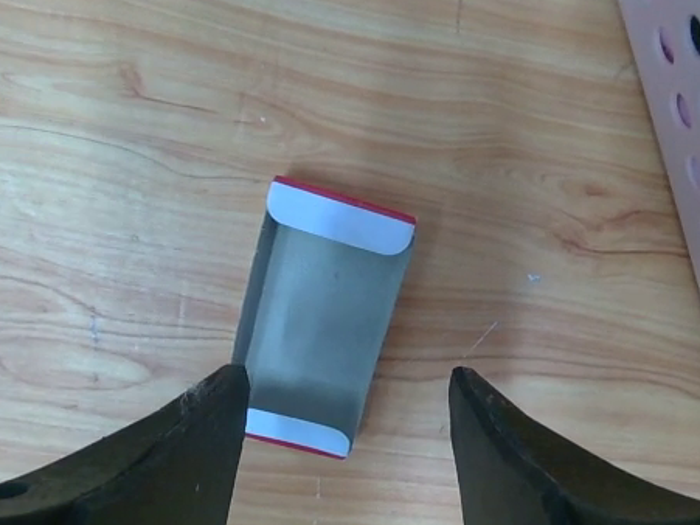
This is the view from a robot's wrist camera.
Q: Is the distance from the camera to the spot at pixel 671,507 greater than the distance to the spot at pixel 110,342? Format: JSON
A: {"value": false}
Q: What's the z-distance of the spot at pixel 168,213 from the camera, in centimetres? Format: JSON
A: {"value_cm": 16.7}
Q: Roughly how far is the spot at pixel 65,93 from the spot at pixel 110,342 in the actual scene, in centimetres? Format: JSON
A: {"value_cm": 6.8}
